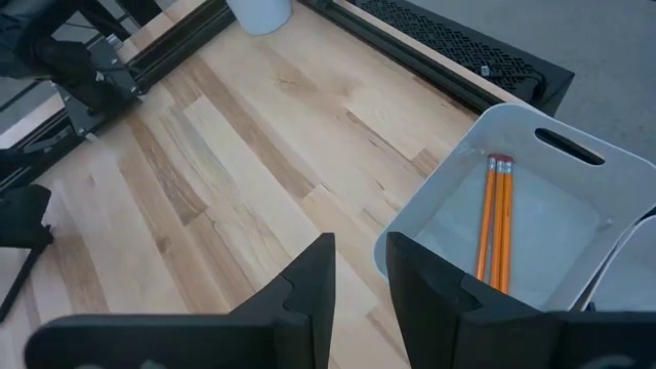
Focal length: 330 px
Q1. How far laterally do the gripper fingers have to travel to be aligned with the white bin at (x=581, y=200)?
(A) right by 229 mm (B) left by 229 mm
A1. A

Q2. Moving forward 480 mm along where it's aimed, does the hand stay short of the white bin at (x=581, y=200)?
(A) No (B) Yes
A2. A

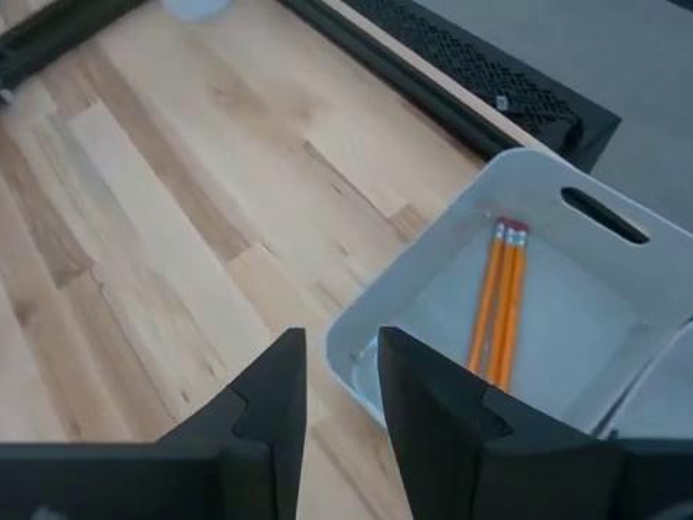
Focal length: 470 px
Q3. How far laterally do the gripper fingers have to travel to be aligned with the white bin at (x=615, y=291)?
(A) left by 209 mm (B) right by 209 mm
A3. B

Q4. Moving forward 300 mm along where it's aimed, does the hand stay short of the white bin at (x=615, y=291)?
(A) No (B) Yes
A4. A

